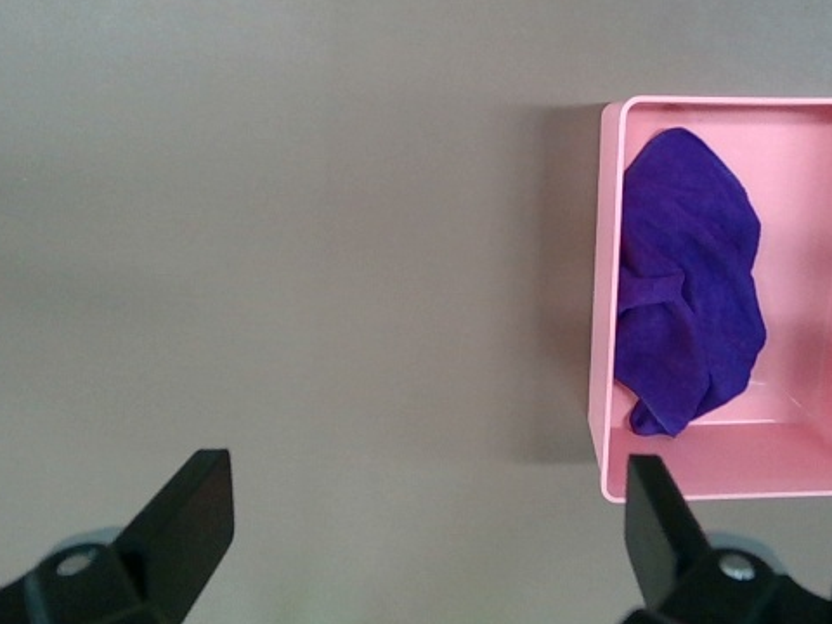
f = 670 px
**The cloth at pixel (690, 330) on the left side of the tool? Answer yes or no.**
No

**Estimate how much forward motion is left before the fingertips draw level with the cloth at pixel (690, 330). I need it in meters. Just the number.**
0.395

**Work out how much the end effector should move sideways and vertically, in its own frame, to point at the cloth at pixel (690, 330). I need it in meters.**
0.192 to the right, 0.076 down

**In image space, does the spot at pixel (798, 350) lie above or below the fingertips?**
Above

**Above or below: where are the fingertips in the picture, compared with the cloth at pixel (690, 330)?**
Below

